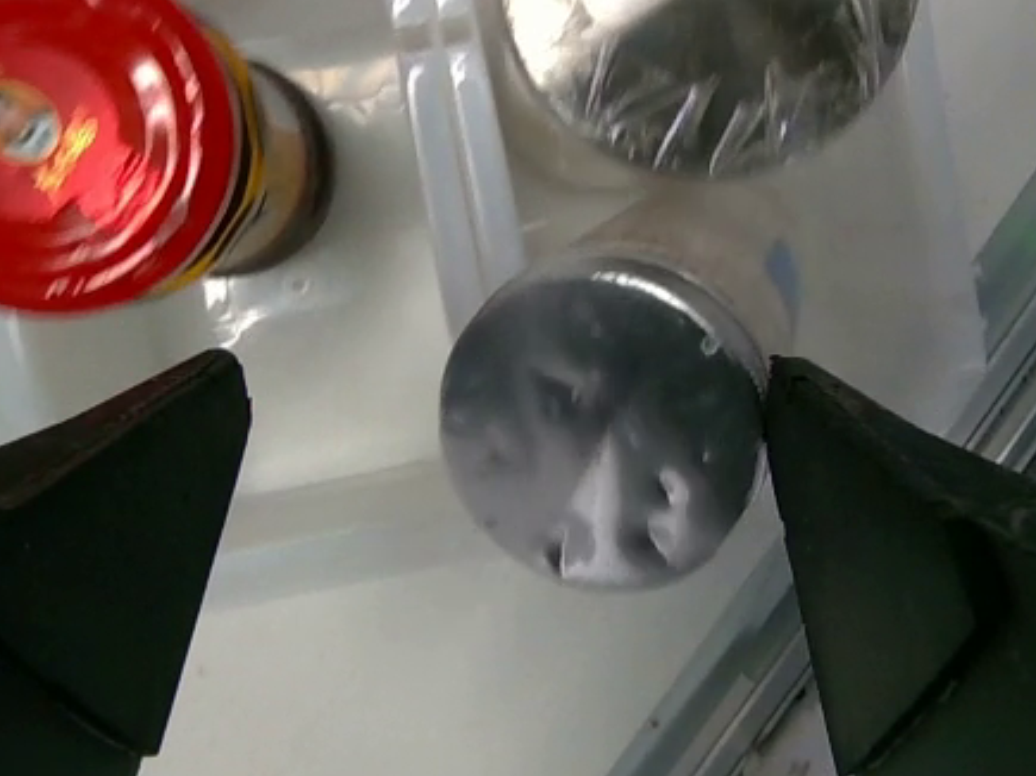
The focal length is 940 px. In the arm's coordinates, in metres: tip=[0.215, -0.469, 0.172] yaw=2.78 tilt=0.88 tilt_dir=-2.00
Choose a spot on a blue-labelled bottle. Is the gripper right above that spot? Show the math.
Blue-labelled bottle: at (603, 429)
Going straight down, the gripper lands at: (501, 375)
Error right in the image ≈ 0.016 m
Error up in the image ≈ -0.008 m
Image right, in the arm's axes = (cos(yaw), sin(yaw)) = (cos(2.78), sin(2.78)) = (-0.935, 0.354)
Image up, in the arm's axes = (-sin(yaw), cos(yaw)) = (-0.354, -0.935)
Move = error right × image right + error up × image up = 0.016 × (-0.935, 0.354) + (-0.008) × (-0.354, -0.935) = (-0.012, 0.013) m
Goal = tip + move = (0.215, -0.469) + (-0.012, 0.013) = (0.203, -0.456) m
Length of the move = √((-0.012)² + 0.013²) = 0.018 m
Lined up (within 0.02 m)? 0.018 < 0.02, so yes
